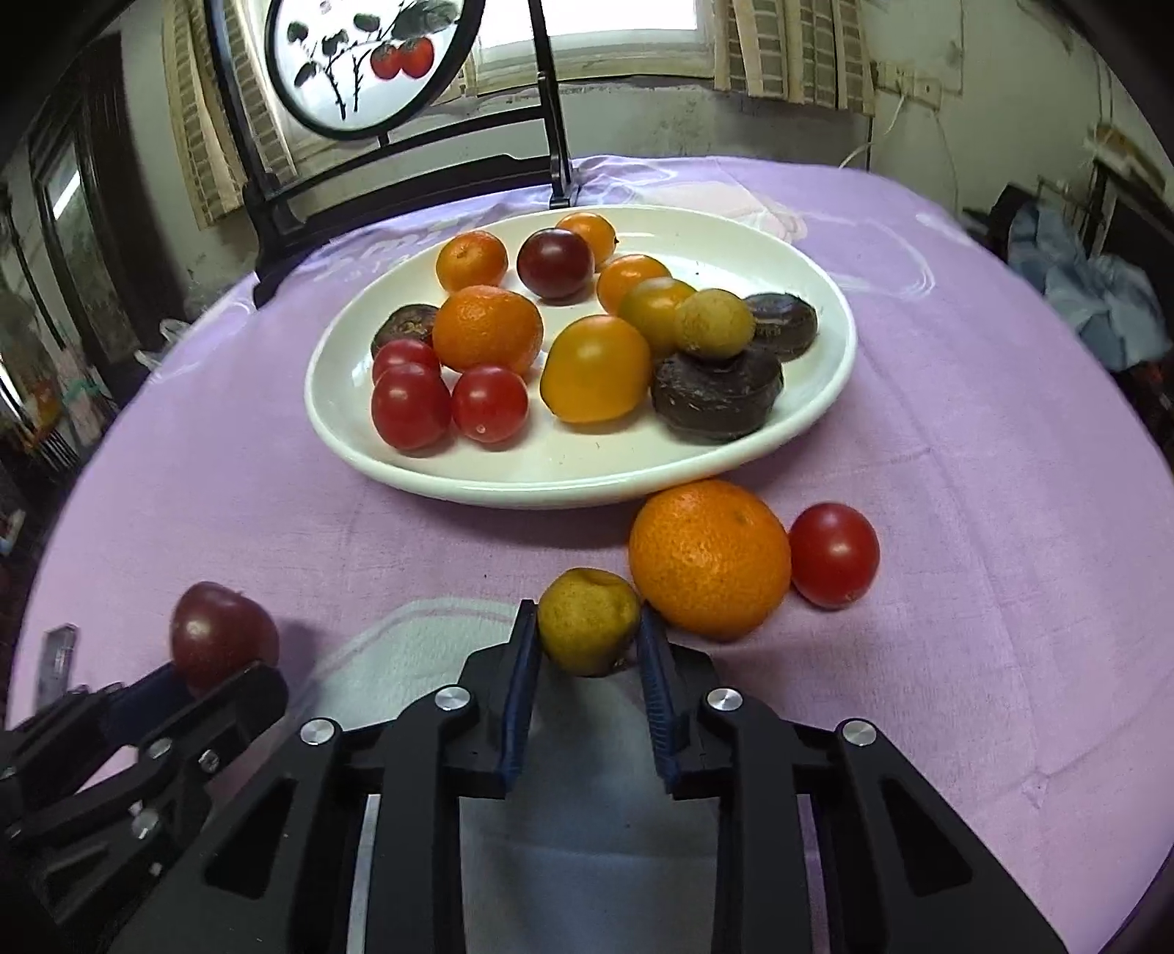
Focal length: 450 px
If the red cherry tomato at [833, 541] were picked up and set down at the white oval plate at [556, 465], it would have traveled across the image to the left.
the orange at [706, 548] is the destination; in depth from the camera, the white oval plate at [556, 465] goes closer
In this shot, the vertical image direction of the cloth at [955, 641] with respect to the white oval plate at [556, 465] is down.
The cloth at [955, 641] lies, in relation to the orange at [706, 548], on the right side of it in the image.
